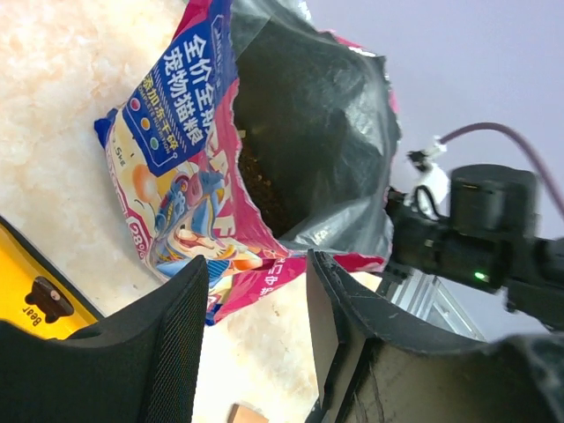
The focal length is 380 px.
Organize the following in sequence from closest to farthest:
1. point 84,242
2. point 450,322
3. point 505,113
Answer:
point 84,242 < point 505,113 < point 450,322

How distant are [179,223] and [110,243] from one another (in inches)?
7.61

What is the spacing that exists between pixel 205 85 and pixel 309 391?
1.495 ft

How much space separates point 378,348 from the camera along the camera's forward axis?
6.4 centimetres

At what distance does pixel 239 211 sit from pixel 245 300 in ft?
0.848

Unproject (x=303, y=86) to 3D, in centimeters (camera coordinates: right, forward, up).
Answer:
(2.0, 35.4, 11.6)

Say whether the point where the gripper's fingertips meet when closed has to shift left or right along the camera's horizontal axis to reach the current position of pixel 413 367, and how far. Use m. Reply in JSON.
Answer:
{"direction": "right", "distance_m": 0.025}

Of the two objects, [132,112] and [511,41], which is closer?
[132,112]

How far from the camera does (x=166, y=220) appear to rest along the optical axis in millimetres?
364

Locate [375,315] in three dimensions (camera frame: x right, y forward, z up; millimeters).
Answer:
(21, 88, -24)

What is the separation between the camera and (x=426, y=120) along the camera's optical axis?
619 mm

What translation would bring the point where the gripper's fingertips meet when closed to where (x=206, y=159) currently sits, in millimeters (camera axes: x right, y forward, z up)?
(-47, 127, 57)

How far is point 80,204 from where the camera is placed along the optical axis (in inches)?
17.40

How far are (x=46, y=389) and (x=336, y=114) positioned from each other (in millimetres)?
321

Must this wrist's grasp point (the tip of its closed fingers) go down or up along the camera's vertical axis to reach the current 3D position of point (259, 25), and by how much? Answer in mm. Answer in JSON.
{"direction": "up", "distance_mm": 163}

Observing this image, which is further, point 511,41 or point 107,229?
point 511,41

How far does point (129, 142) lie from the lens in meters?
0.366

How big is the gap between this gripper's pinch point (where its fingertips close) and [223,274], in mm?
222

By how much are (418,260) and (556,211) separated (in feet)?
1.073

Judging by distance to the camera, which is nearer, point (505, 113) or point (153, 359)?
point (153, 359)

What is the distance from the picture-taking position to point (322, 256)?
0.455 feet

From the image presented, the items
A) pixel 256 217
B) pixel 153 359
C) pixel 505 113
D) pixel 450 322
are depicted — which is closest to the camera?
pixel 153 359

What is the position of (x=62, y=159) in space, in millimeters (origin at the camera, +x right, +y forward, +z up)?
(-266, 444, 63)

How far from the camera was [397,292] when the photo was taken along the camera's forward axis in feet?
2.373

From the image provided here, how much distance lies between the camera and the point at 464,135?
0.601 meters

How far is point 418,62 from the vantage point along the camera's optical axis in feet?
1.876

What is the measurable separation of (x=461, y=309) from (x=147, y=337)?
85.1 centimetres
